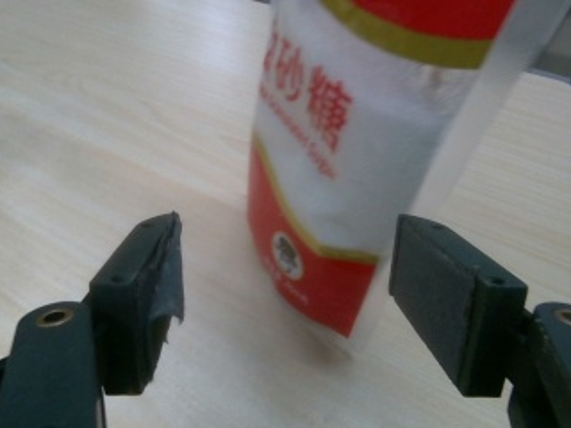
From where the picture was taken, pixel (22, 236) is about 7.9 in away.
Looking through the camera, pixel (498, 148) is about 13.2 in away.
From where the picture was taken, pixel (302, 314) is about 7.6 in away.
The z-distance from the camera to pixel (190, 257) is 8.2 in.
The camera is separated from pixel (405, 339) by 7.5 in.
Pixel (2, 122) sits 10.9 in from the camera.
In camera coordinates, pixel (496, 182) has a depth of 11.7 in.
